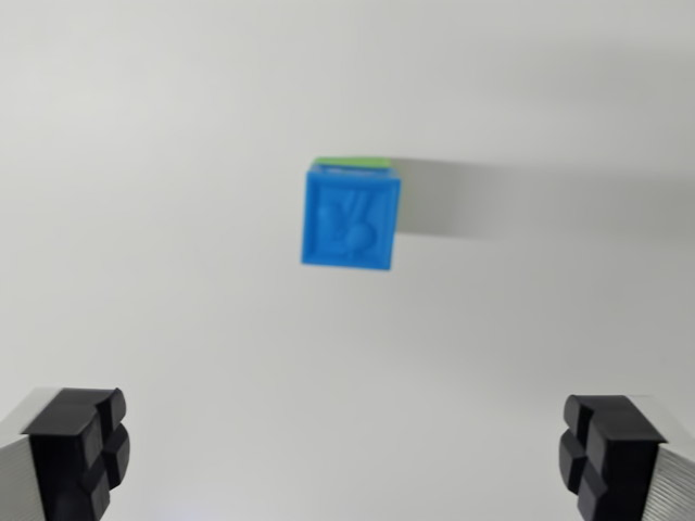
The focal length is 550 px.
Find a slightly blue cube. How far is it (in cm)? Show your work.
Position in the image: (351, 211)
Opposite edges: (305, 214), (395, 219)
Apparent span = √((395 − 305)² + (219 − 214)²) = 90 px
Actual span ≈ 5.1 cm
Distance = focal length × actual span ÷ apparent span = 550 × 5.1 ÷ 90 = 31.2 cm
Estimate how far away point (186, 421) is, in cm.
46.6
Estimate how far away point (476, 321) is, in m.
0.439
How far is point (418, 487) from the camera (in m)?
0.483
